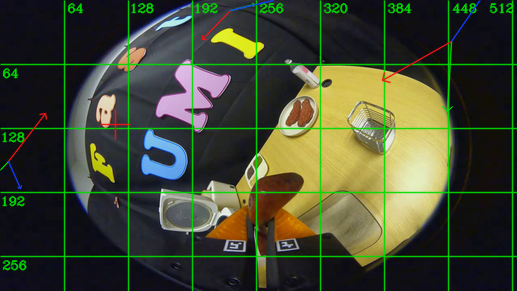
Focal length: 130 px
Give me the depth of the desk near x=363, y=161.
9.9 inches
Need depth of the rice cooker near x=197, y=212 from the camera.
15.7 inches
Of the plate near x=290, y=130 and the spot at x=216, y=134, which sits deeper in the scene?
the spot at x=216, y=134
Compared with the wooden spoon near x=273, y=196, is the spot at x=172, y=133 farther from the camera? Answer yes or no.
yes
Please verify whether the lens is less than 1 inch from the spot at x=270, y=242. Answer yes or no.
no
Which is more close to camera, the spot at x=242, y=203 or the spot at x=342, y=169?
the spot at x=342, y=169
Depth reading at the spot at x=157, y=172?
23.4 inches
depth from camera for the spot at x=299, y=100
20.9 inches
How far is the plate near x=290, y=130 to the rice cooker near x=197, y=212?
21.0 inches
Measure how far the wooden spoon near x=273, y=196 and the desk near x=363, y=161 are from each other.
12.1 inches
